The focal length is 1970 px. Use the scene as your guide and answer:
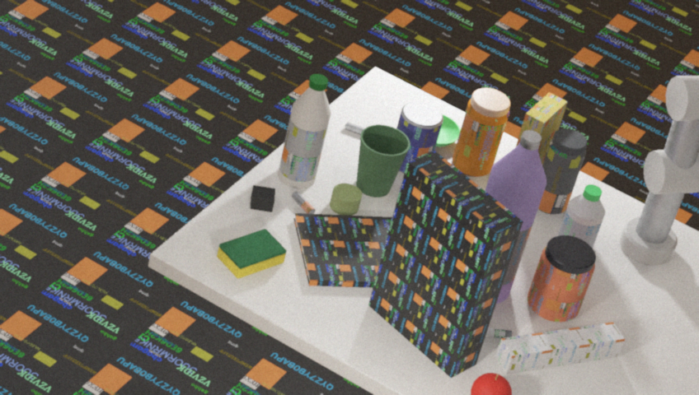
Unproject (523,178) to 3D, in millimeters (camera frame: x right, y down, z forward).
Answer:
(268, -30, 3021)

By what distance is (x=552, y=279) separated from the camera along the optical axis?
3.11 meters

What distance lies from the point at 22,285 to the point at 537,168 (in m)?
1.43

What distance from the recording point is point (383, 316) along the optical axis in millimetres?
3088

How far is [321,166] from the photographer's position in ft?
11.03

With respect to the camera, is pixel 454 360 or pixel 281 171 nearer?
pixel 454 360

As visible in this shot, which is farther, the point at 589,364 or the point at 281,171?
the point at 281,171

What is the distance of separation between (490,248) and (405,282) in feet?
0.70

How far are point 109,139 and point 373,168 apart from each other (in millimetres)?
1350

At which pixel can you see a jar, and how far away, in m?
(562, 169), 3.319 m

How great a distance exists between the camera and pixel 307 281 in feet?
10.25

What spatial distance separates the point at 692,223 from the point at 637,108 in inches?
17.77

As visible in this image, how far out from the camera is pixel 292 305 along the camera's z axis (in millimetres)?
3073

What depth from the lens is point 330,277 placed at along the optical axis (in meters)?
3.12

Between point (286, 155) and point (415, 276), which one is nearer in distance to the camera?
point (415, 276)

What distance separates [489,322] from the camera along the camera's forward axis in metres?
2.99

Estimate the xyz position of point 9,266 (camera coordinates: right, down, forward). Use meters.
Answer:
(-0.708, 0.143, 4.096)

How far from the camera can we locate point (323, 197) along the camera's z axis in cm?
330.0
